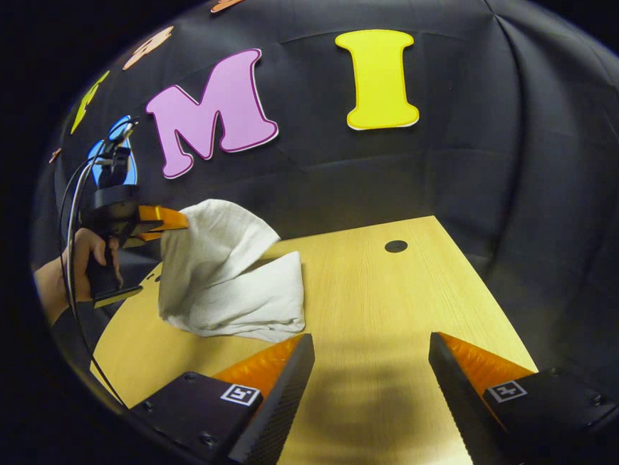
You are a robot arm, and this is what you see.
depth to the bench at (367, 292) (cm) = 40.9
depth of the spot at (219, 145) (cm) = 50.4
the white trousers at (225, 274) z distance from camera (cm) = 51.4
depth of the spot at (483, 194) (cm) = 46.0
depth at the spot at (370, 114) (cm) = 43.0
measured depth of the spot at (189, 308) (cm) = 45.0
